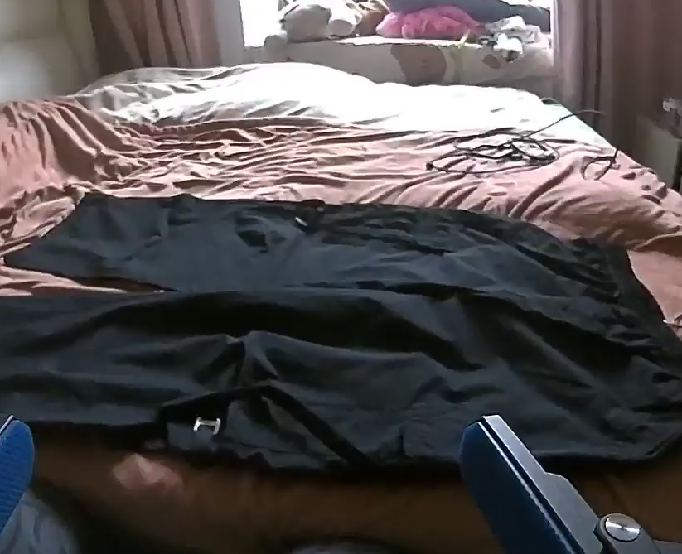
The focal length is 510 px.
**The surface at (681, 244): how much farther than the surface at (94, 450)? In inches, please.**
9.2 inches

**The surface at (126, 91) farther than the surface at (388, 385) by? In inches, please.**
29.3 inches

**Which of the surface at (159, 326) or the surface at (273, 42) is the shorter distance from the camera?**
the surface at (159, 326)

**What distance is the surface at (557, 223) from the camera at? In inches, please.**
25.3 inches

